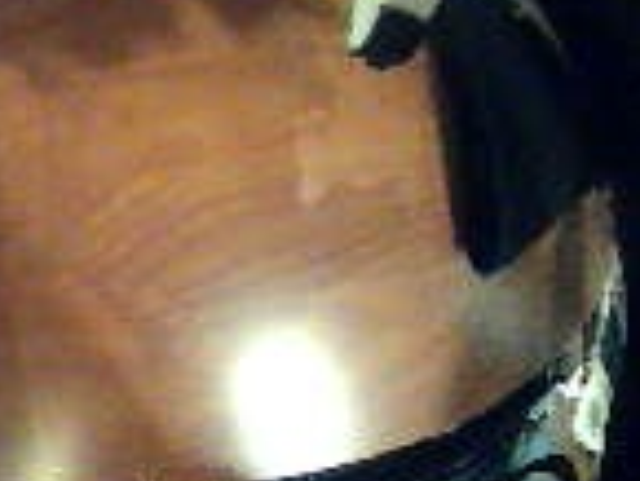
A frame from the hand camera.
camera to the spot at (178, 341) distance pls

The camera sees the spot at (178, 341) at a depth of 143 mm.

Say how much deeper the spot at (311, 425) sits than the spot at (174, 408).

The depth gap between the spot at (174, 408) and the farther spot at (311, 425) is 39 mm.

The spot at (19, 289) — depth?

From where the picture was taken, the spot at (19, 289) is about 103 mm away.

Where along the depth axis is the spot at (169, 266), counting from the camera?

The camera's distance to the spot at (169, 266) comes out to 135 mm.

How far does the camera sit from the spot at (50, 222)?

Looking through the camera, the spot at (50, 222) is about 108 mm away.

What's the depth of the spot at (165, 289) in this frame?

From where the picture was taken, the spot at (165, 289) is about 136 mm away.

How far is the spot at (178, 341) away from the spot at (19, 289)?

As the crow flies, the spot at (178, 341) to the spot at (19, 289) is 80 mm.

